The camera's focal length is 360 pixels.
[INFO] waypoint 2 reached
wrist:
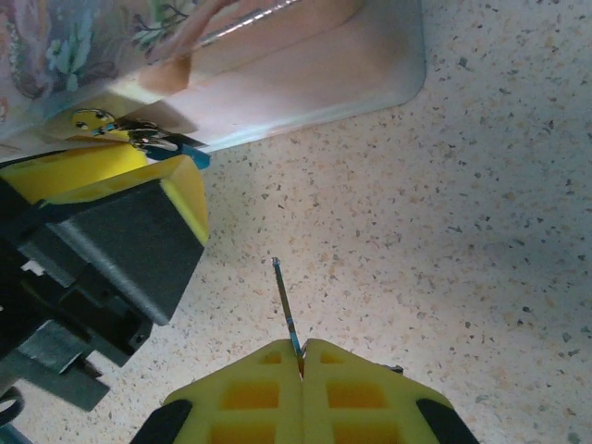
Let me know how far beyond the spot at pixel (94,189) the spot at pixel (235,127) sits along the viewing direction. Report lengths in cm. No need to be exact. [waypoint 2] 4
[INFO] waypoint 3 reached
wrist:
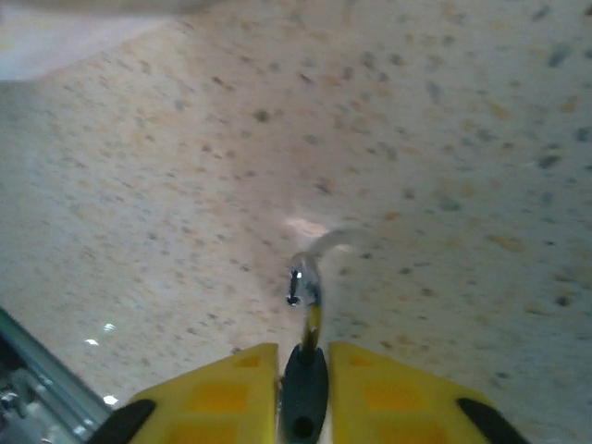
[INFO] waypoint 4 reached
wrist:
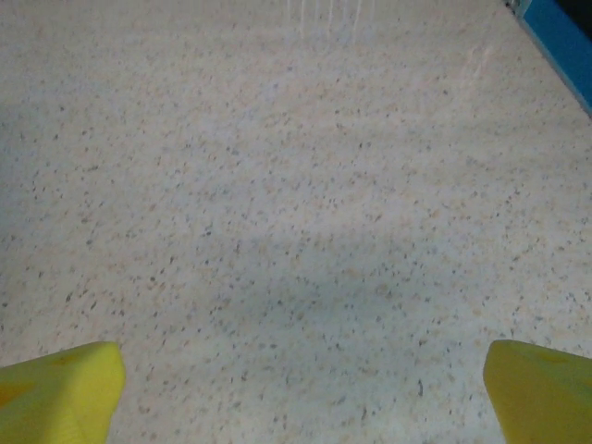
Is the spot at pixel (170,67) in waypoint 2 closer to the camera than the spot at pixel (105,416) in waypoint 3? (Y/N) Y
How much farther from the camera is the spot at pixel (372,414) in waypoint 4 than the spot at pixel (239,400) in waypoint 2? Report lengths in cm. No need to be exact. 11
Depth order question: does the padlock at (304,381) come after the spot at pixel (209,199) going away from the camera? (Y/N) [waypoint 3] N
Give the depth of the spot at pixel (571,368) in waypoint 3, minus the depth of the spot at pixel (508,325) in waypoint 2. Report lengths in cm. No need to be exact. -6
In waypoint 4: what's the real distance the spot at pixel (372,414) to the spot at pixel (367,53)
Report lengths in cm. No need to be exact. 30
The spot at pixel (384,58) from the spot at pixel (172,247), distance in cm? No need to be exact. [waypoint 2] 10
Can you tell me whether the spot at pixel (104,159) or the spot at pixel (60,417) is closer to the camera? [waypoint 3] spot at pixel (104,159)
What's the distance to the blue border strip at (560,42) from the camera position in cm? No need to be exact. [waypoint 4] 37
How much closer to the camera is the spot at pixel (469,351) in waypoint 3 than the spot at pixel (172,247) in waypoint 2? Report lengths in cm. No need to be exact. 6
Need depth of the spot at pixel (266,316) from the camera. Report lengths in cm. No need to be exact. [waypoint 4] 21
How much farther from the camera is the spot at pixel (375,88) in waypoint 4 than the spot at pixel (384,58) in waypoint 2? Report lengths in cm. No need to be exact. 19
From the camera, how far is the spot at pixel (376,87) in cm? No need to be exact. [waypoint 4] 31
